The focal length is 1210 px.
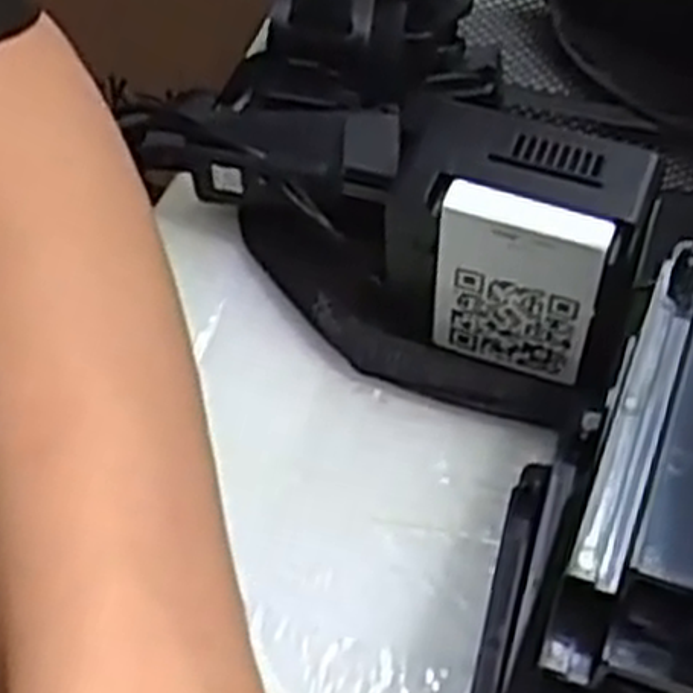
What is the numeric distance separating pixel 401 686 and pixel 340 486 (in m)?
0.069

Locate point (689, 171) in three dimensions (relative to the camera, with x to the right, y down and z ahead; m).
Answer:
(0.131, -0.067, 0.455)

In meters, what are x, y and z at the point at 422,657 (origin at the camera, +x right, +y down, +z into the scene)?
(0.022, 0.090, 0.349)

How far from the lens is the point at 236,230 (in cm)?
44.2

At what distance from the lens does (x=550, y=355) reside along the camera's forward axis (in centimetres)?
39.1

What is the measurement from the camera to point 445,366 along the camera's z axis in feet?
1.325

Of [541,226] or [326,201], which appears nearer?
[541,226]

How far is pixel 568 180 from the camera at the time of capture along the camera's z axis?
0.359 metres

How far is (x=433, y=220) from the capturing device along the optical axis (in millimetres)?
365

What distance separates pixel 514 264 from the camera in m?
0.362

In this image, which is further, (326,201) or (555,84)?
(555,84)

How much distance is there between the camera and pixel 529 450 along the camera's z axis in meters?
0.388

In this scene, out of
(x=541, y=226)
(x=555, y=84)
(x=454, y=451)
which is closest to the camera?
(x=541, y=226)

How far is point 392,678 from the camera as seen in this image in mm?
345

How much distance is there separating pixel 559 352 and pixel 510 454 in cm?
3.7

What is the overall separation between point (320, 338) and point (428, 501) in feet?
0.232

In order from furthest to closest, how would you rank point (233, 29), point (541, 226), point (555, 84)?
point (233, 29) > point (555, 84) > point (541, 226)

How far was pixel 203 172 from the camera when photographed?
1.405 feet

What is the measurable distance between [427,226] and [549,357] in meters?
0.062

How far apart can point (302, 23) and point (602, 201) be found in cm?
13.1

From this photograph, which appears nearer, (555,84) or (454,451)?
(454,451)

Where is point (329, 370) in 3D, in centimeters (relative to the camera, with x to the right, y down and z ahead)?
(-0.5, 0.8, 40.9)

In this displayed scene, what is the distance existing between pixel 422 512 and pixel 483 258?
8.2cm
